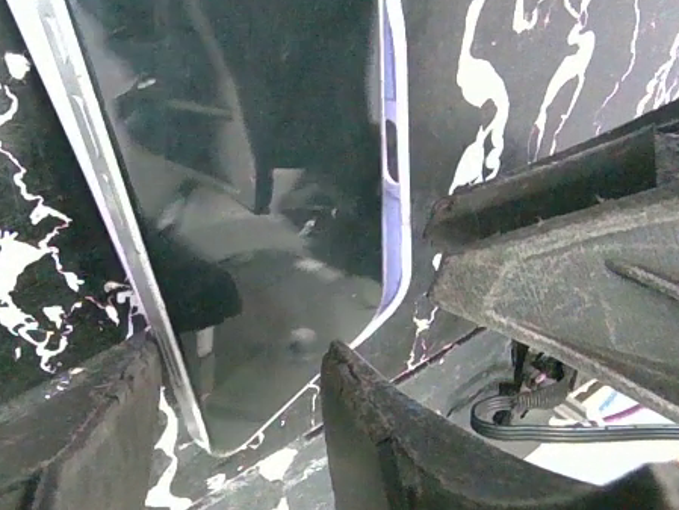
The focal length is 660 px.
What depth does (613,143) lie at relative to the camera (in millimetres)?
166

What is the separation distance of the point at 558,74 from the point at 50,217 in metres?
0.166

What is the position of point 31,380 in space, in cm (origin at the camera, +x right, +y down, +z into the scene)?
(-6.9, 2.8, 13.8)

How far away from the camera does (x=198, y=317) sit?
154 millimetres

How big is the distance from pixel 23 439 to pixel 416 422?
0.180ft

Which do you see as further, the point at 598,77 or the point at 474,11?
the point at 598,77

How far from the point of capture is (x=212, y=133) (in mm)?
134

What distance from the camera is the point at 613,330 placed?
144 mm

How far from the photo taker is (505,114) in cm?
21.1

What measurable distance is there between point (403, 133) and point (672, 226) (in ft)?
0.235

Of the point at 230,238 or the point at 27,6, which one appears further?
the point at 230,238

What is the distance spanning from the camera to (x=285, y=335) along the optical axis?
0.591ft

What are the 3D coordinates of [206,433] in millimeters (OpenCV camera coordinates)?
(-37, 49, 177)

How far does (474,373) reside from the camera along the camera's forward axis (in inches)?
11.30

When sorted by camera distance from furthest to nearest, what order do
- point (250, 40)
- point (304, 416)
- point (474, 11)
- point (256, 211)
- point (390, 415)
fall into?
point (304, 416)
point (474, 11)
point (256, 211)
point (250, 40)
point (390, 415)

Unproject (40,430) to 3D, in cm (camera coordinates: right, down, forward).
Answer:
(-4.1, 2.4, 8.4)

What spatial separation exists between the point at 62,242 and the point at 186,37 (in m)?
0.048

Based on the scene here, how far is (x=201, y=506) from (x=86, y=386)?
0.118 metres

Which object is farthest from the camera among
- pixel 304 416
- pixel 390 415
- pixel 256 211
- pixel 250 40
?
pixel 304 416

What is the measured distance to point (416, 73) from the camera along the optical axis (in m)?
0.176

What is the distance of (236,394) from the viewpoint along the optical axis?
0.583 ft

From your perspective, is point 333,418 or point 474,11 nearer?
point 333,418

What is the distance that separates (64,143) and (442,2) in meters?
0.101
